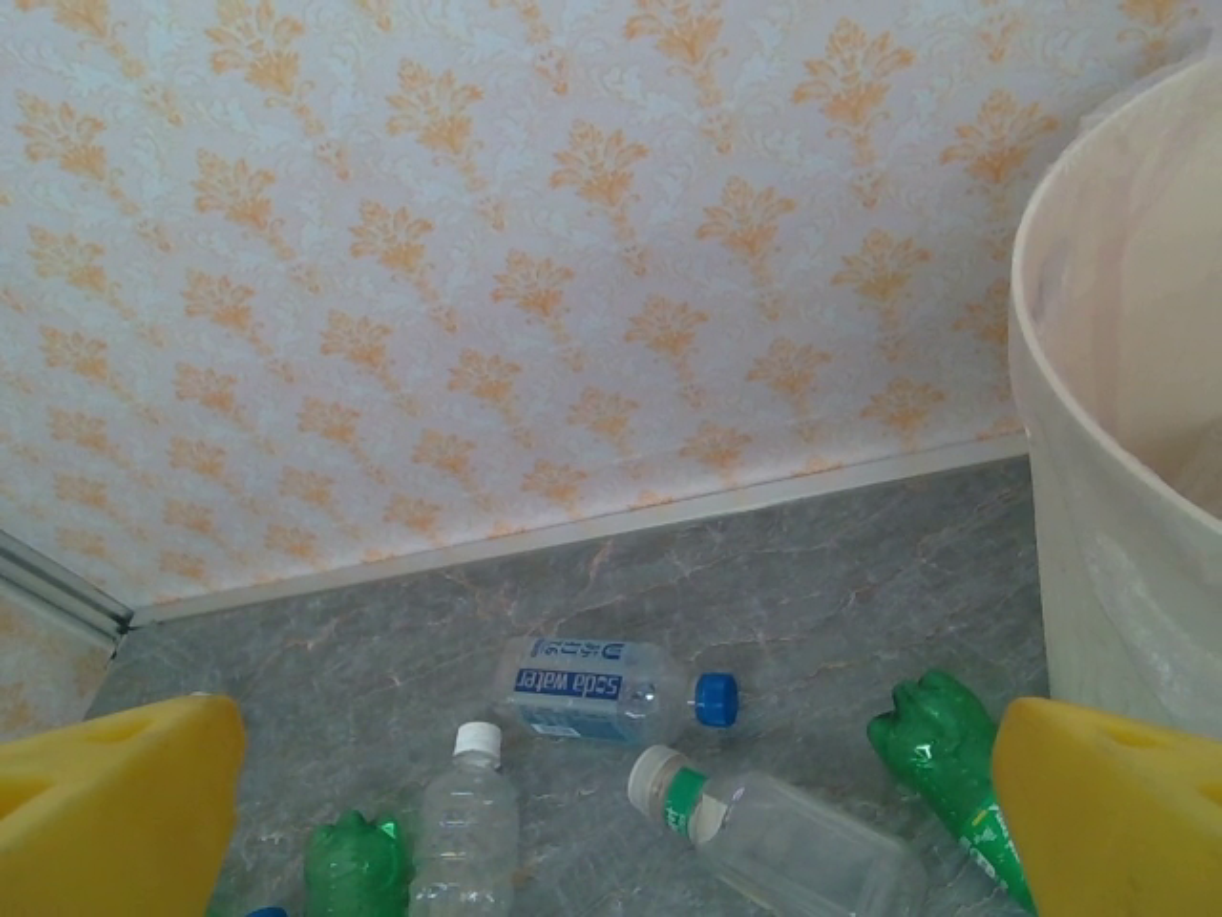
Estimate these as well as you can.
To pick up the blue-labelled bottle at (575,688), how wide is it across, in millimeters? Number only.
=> 63
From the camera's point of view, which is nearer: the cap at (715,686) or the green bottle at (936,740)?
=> green bottle
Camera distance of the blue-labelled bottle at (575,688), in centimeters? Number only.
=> 47.7
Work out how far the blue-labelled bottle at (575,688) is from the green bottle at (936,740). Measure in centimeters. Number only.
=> 21.4
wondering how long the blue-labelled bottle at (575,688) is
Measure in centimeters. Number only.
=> 16.2
